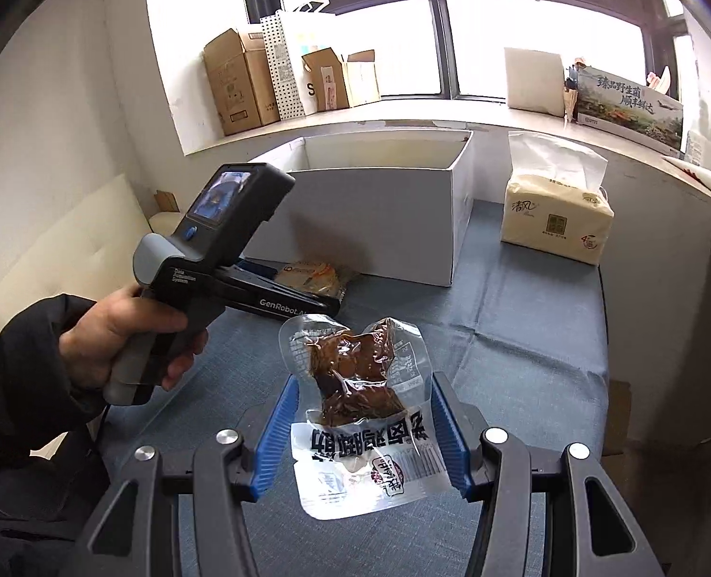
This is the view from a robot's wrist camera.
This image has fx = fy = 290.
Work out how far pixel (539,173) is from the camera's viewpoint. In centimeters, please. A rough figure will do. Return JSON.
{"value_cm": 29}
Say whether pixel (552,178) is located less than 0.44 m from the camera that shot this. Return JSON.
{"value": true}
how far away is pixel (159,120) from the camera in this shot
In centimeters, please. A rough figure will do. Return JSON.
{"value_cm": 78}
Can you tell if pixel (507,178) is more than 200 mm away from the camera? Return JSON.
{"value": true}
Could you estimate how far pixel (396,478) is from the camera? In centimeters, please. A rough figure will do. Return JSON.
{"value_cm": 9}
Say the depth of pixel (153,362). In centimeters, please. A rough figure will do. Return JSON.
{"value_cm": 18}
